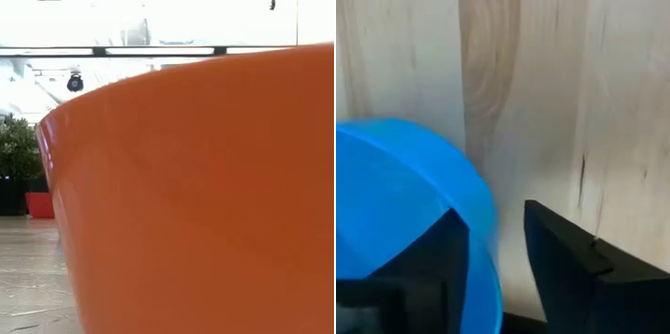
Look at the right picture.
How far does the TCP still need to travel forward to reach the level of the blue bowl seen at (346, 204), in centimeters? 4.8
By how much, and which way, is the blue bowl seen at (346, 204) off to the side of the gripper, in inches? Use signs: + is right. -3.1
